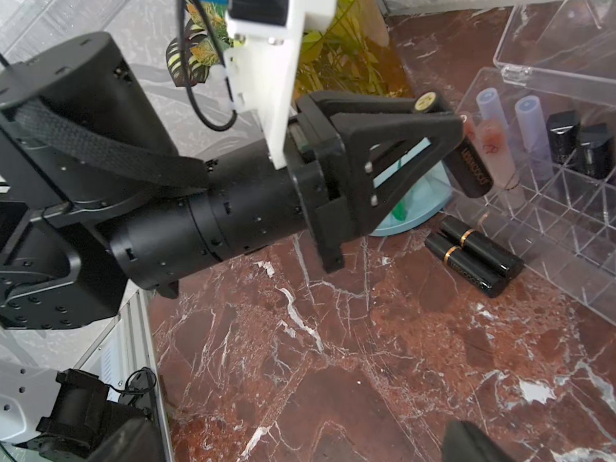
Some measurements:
[request] Which of the point at (61, 430) and the point at (19, 75) is at the greater distance from the camera?
[reply] the point at (61, 430)
[request] farther from camera: the point at (514, 415) than the point at (294, 274)?
[reply] nope
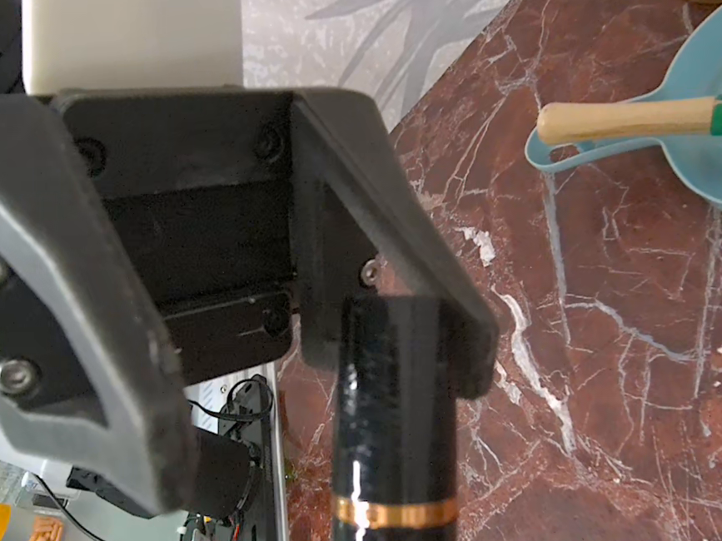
[request] Which of the point at (546, 518) and the point at (310, 456) is at the greater distance from the camera?
[reply] the point at (310, 456)
[request] farther from camera: the point at (644, 142) than the point at (370, 107)?
[reply] yep
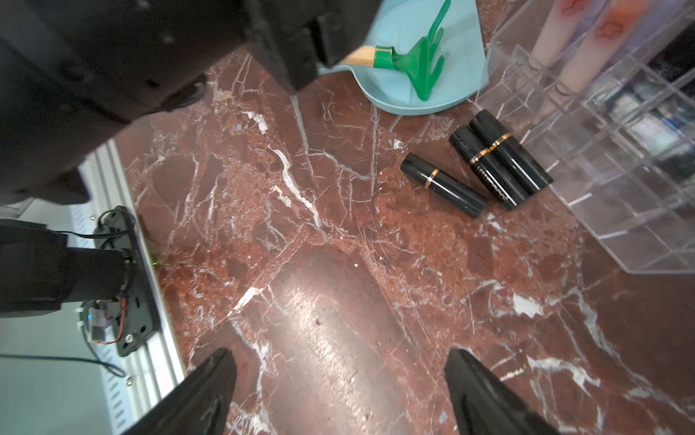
[request] Which of the point at (515, 351) and the point at (287, 154) is at the greater distance from the camera?
[reply] the point at (287, 154)
[request] farther from camera: the point at (99, 285) than the point at (59, 377)?
[reply] nope
